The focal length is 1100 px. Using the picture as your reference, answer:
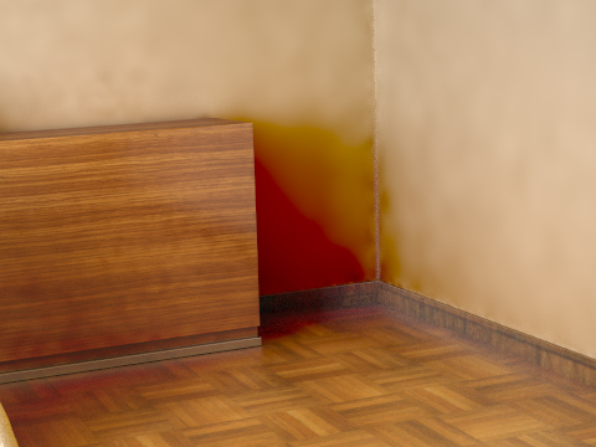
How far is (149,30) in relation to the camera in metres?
4.48

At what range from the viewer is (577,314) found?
153 inches

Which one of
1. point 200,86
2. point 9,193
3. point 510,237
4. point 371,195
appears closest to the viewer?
point 9,193

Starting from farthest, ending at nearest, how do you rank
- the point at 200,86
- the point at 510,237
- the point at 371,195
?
the point at 371,195, the point at 200,86, the point at 510,237

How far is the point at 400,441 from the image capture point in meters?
3.36

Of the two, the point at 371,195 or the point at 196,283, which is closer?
the point at 196,283

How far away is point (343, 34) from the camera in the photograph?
487 centimetres

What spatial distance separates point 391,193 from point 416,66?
599 mm

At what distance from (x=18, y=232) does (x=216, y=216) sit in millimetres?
779

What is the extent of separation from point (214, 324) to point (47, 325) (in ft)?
2.19

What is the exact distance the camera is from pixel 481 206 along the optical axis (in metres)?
4.34

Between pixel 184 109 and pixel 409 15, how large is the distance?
1020mm

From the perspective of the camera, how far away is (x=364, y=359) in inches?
166

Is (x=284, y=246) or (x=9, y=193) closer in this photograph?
(x=9, y=193)

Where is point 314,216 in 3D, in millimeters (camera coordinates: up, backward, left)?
(31, -4933, -72)

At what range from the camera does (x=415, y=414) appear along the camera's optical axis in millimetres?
3599

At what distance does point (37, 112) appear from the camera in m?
4.33

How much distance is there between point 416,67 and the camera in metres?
4.65

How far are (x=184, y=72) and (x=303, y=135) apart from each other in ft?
2.04

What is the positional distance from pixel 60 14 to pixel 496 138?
5.79 ft

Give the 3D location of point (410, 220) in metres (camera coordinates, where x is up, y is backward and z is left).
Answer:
(0.01, -4.82, -0.48)

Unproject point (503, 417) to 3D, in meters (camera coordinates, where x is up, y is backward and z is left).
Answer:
(-0.61, -3.55, -0.64)

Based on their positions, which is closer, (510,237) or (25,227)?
(25,227)
